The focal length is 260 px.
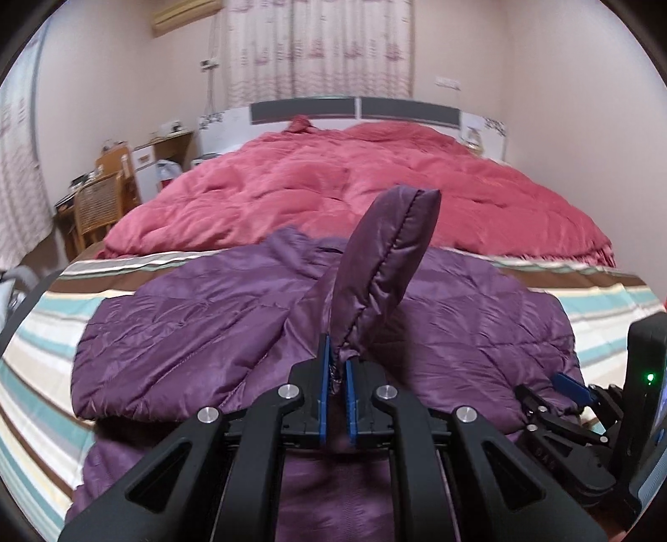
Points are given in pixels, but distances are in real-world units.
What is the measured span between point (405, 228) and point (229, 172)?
81.4cm

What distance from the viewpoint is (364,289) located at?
109mm

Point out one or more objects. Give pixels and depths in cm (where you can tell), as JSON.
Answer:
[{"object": "crumpled red duvet", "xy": [342, 187], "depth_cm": 70.4}, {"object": "striped bed sheet", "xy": [35, 346]}, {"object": "headboard", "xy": [358, 109], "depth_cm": 187.5}]

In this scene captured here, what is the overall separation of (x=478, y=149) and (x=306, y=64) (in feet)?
5.503

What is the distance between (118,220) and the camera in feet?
3.076

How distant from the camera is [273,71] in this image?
1691 millimetres

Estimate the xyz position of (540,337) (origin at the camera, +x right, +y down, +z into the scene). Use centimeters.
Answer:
(21.1, 6.5, 19.5)

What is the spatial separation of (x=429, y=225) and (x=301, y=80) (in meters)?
2.323

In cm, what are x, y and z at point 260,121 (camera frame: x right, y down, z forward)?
(-62.7, -130.6, 191.3)

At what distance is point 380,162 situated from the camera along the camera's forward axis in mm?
782

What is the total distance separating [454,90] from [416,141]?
0.963 meters

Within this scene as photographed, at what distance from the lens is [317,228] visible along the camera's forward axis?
0.496 metres

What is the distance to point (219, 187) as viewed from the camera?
2.362 ft

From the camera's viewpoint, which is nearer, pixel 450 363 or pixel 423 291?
pixel 450 363

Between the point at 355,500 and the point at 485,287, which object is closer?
the point at 355,500

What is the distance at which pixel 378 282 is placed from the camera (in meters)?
0.107

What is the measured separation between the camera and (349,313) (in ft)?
0.375
